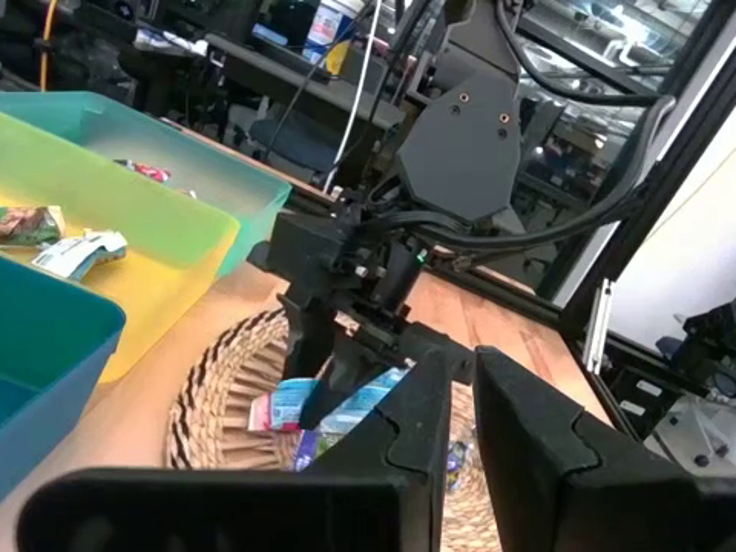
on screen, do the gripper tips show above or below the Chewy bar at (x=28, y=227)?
below

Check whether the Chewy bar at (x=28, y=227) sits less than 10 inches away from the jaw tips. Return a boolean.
false

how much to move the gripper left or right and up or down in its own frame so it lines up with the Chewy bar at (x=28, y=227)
left 11.5 inches and down 1.3 inches

